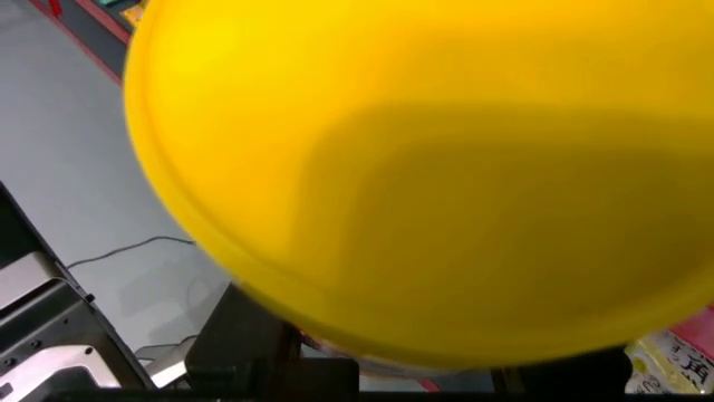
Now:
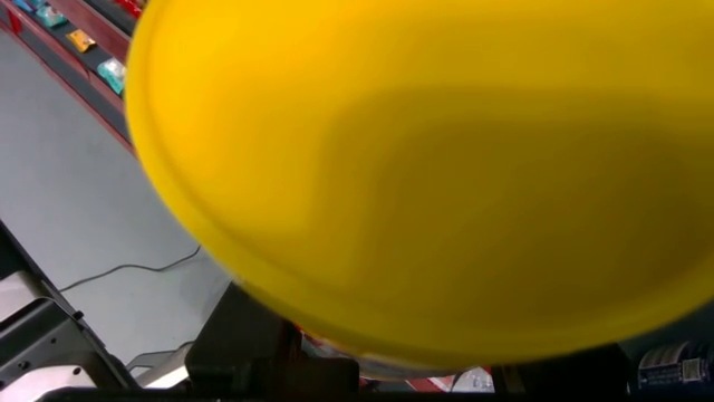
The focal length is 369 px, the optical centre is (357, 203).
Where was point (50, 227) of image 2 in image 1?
[87, 198]
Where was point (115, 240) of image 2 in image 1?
[149, 213]
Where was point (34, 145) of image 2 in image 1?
[71, 122]
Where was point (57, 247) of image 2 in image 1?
[93, 217]
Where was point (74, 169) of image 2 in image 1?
[109, 145]
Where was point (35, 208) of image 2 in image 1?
[72, 180]
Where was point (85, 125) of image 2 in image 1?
[120, 105]
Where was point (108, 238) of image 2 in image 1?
[143, 211]
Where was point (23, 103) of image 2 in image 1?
[62, 82]
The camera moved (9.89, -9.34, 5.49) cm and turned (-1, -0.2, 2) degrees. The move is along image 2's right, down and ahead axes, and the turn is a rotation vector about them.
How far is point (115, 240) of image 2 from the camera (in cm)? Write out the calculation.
Same point in image 1: (149, 213)
Lens distortion: small
Without the rotation = (149, 213) rotated by (1, 0.2, -2) degrees = (151, 214)
Parallax in x = 151 - 115 = 36 px
Pixels from centre = 151 - 357 = -206 px
Depth = (focal length · move right - pixels from centre · move ahead) / parallax = (369 · 9.89 - (-206) · 5.49) / 36 = (3649.41 - (-1130.94)) / 36 = 4780.35 / 36 = 132.8 cm
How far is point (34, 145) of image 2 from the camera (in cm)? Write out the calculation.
Same point in image 1: (71, 122)
Lens distortion: small
Without the rotation = (71, 122) rotated by (1, 0.2, -2) degrees = (69, 125)
Parallax in x = 69 - 34 = 35 px
Pixels from centre = 69 - 357 = -288 px
Depth = (focal length · move right - pixels from centre · move ahead) / parallax = (369 · 9.89 - (-288) · 5.49) / 35 = (3649.41 - (-1581.12)) / 35 = 5230.53 / 35 = 149.4 cm
